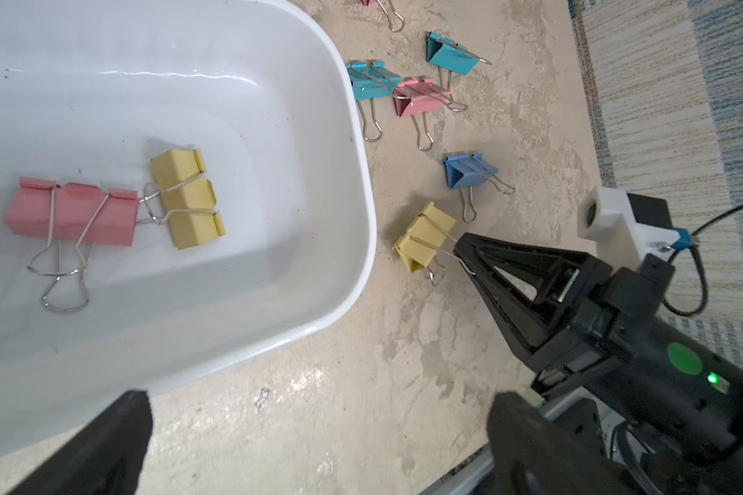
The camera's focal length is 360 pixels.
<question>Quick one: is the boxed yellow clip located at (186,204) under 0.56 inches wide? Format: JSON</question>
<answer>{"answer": false}</answer>
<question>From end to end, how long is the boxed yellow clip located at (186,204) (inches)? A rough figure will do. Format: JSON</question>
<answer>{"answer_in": 2}</answer>
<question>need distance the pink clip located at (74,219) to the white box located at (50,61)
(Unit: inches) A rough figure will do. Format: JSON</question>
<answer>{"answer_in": 3}</answer>
